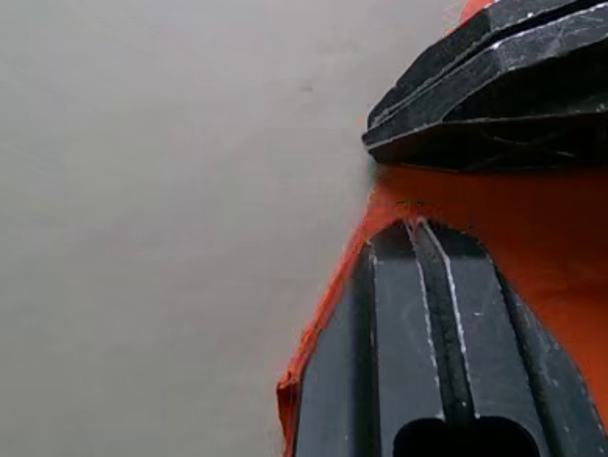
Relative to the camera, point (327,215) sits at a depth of 4.4 inches.
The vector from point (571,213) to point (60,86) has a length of 4.0 inches.
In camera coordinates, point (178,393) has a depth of 3.8 inches.
